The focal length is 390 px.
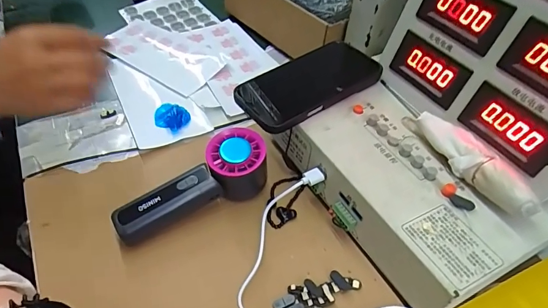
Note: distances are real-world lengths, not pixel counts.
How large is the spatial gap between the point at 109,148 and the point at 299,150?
8.50 inches

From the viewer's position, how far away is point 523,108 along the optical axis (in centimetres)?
32.9

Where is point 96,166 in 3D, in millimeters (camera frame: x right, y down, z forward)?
(-197, 14, 413)

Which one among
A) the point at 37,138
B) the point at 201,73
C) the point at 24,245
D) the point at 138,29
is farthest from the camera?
the point at 138,29

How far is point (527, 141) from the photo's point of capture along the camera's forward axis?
1.084 feet

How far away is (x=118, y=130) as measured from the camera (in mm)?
450

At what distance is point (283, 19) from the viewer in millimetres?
814

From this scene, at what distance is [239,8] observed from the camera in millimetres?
761

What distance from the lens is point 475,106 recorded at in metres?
0.36

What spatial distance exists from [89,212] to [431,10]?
16.02 inches

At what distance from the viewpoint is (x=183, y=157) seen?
1.435ft

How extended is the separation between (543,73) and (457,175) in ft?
0.32

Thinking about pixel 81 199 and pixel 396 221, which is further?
pixel 81 199

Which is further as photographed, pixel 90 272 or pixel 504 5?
pixel 90 272

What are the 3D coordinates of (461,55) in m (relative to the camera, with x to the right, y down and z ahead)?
(0.163, -0.086, 0.361)

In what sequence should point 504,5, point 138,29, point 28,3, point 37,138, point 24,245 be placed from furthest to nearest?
point 28,3 > point 138,29 > point 37,138 > point 24,245 > point 504,5

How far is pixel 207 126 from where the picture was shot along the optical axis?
446 mm

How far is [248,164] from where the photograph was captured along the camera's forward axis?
0.36 metres

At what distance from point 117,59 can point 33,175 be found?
21.1 cm

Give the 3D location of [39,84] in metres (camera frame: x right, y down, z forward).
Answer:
(-0.219, -0.065, 0.346)

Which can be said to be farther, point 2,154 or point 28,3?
point 28,3

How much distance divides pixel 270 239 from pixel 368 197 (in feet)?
0.32

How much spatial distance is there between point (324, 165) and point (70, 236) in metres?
0.29
